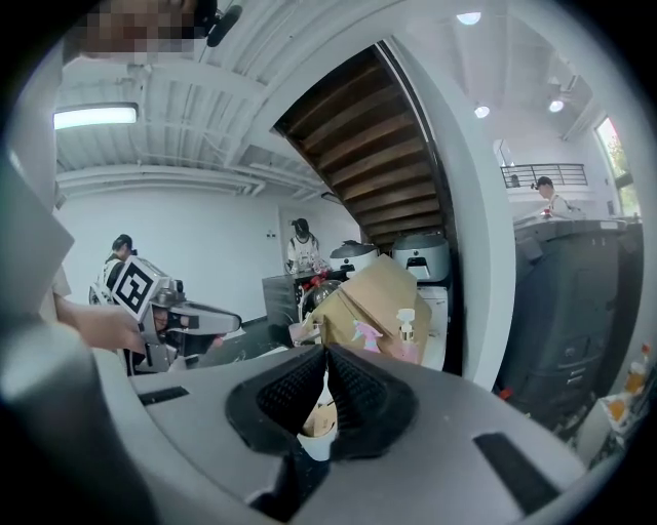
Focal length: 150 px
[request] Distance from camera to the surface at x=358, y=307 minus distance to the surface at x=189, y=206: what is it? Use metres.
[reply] -1.29
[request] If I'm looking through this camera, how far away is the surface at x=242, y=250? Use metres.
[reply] 2.40
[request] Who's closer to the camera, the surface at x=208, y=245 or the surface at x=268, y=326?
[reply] surface at x=268, y=326
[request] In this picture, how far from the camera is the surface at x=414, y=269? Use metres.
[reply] 1.30
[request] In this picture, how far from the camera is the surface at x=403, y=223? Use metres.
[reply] 2.28
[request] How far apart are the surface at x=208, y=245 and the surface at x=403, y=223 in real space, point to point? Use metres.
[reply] 3.06
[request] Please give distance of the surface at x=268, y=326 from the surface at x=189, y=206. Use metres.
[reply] 2.27
